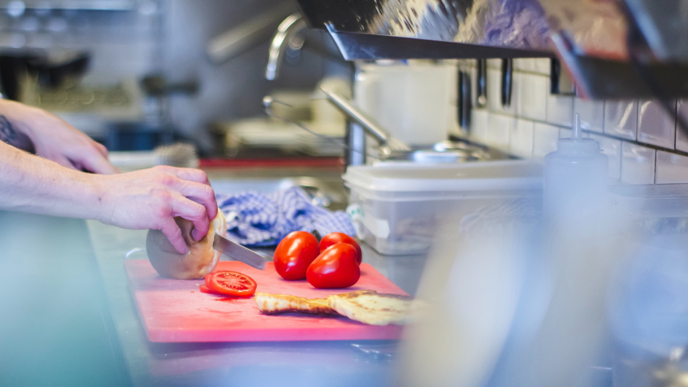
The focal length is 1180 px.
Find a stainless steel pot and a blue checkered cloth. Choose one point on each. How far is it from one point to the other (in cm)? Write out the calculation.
Stainless steel pot: pixel (401, 147), depth ~ 207.6 cm
Blue checkered cloth: pixel (277, 216), depth ~ 190.1 cm
Difference across the image ~ 25.2 cm
Depth difference = 207.6 - 190.1 = 17.5 cm
Straight-line distance = sqrt(difference across the image**2 + depth difference**2) = sqrt(25.2**2 + 17.5**2) = 30.7 cm
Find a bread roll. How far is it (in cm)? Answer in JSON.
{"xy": [192, 258], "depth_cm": 160.0}
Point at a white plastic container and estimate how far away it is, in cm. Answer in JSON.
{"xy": [429, 196], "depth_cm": 175.3}
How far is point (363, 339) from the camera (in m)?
1.41
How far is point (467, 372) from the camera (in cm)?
124.8
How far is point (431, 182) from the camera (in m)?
1.75
